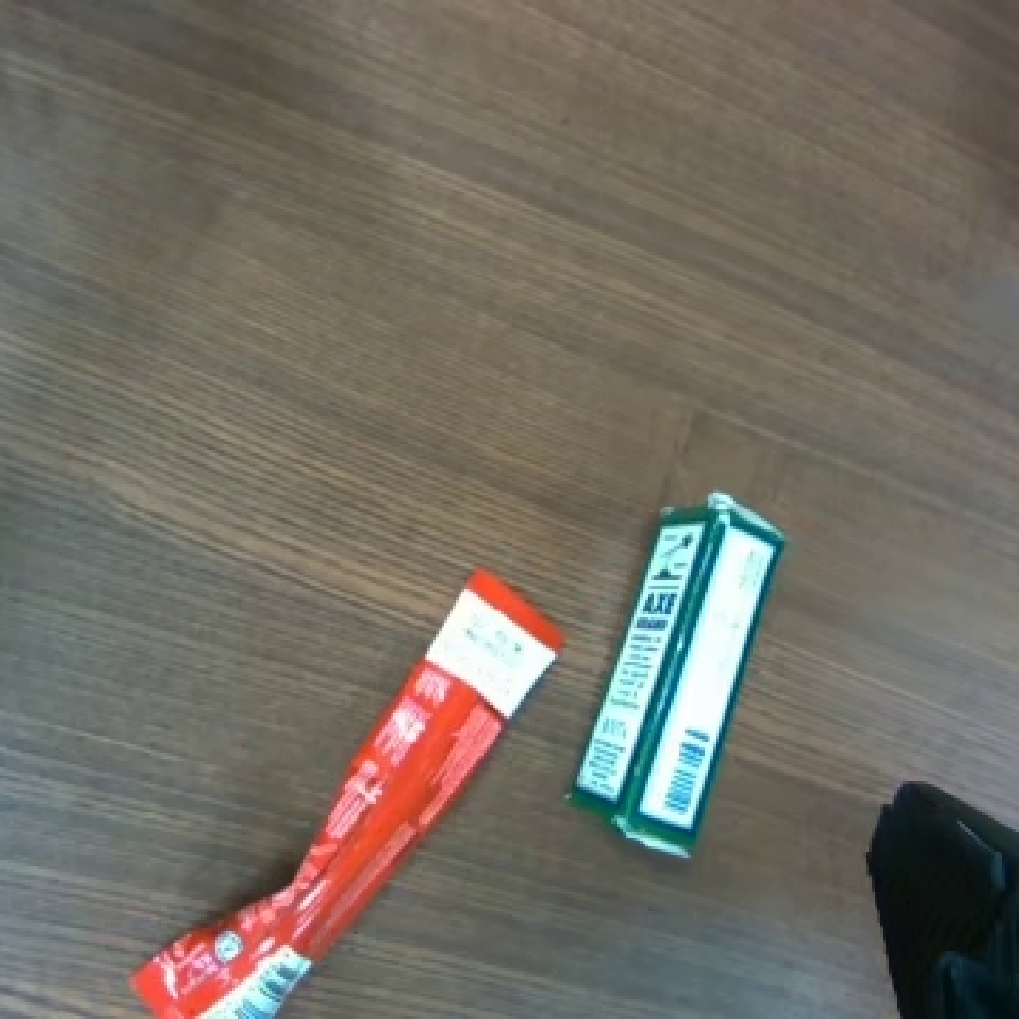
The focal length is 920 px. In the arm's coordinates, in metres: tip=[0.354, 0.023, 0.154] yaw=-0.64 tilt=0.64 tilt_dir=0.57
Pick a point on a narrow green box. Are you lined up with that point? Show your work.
Narrow green box: at (709, 578)
Spot straight below the gripper: (262, 711)
Gap right in the picture ~ 0.121 m
Gap up in the picture ~ 0.038 m
Picture right, in the arm's axes = (cos(yaw), sin(yaw)) = (cos(-0.64), sin(-0.64)) = (0.802, -0.597)
Picture up, in the arm's axes = (-sin(yaw), cos(yaw)) = (0.597, 0.802)
Move = gap right * picture right + gap up * picture up = 0.121 * (0.802, -0.597) + 0.038 * (0.597, 0.802) = (0.120, -0.042) m
Target = tip + move = (0.354, 0.023) + (0.120, -0.042) = (0.474, -0.019) m
Length of the move = sqrt(0.120**2 + (-0.042)**2) = 0.127 m
Lined up (within 0.02 m)? 0.127 >= 0.02, so no
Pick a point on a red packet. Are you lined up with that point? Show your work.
Red packet: at (225, 975)
Spot straight below the gripper: (262, 711)
Gap right in the picture ~ -0.009 m
Gap up in the picture ~ -0.067 m
Picture right, in the arm's axes = (cos(yaw), sin(yaw)) = (cos(-0.64), sin(-0.64)) = (0.802, -0.597)
Picture up, in the arm's axes = (-sin(yaw), cos(yaw)) = (0.597, 0.802)
Move = gap right * picture right + gap up * picture up = -0.009 * (0.802, -0.597) + (-0.067) * (0.597, 0.802) = (-0.047, -0.048) m
Target = tip + move = (0.354, 0.023) + (-0.047, -0.048) = (0.307, -0.025) m
Length of the move = sqrt((-0.047)**2 + (-0.048)**2) = 0.067 m
Lined up (within 0.02 m)? 0.067 >= 0.02, so no
